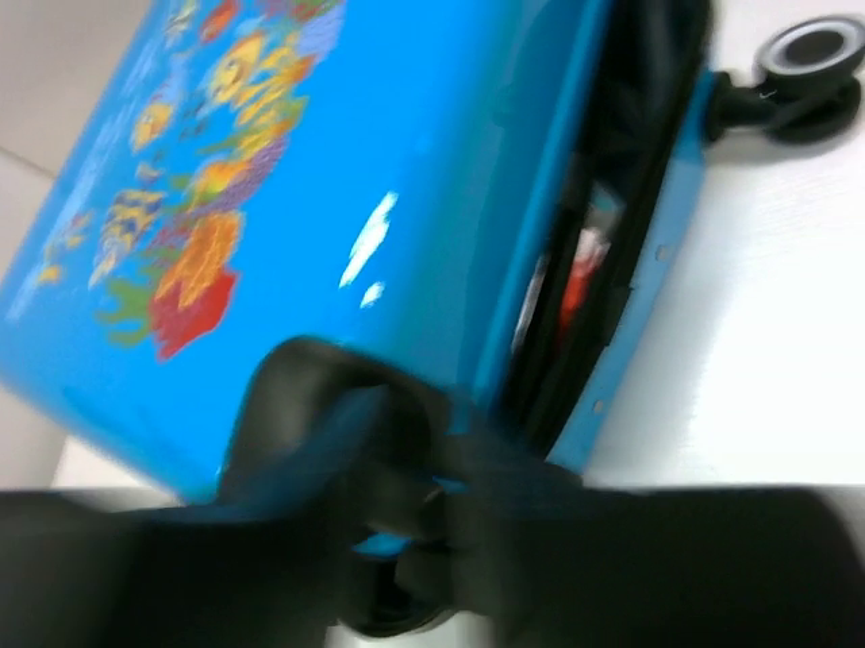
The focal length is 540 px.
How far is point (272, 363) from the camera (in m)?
0.181
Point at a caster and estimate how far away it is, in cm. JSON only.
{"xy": [806, 97], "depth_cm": 29.7}
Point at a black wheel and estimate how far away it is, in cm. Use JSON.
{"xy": [815, 54], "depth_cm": 30.2}
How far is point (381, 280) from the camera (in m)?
0.190
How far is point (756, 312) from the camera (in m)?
0.312
